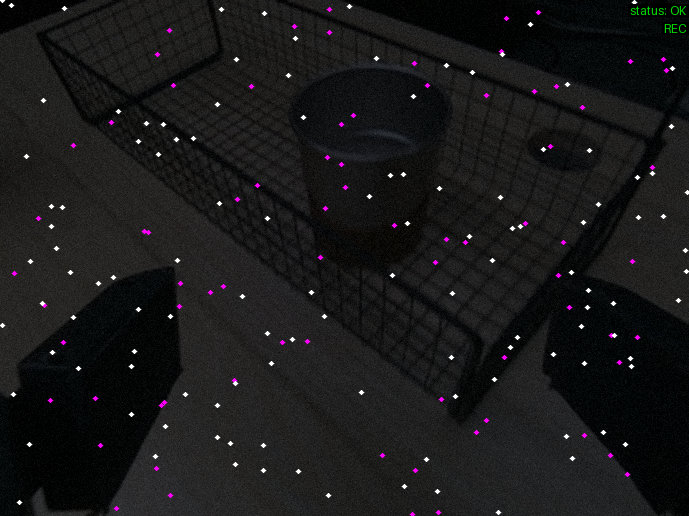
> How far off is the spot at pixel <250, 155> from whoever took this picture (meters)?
0.345
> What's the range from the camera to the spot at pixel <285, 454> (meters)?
0.210
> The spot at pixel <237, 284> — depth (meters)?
0.270
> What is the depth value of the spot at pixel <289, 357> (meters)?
0.241
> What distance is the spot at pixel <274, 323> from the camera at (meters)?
0.254
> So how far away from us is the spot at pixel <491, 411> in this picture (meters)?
0.221
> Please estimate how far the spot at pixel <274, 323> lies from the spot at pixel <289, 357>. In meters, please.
0.023
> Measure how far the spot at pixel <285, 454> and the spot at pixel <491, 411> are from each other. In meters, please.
0.098
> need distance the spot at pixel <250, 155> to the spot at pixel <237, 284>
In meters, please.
0.119
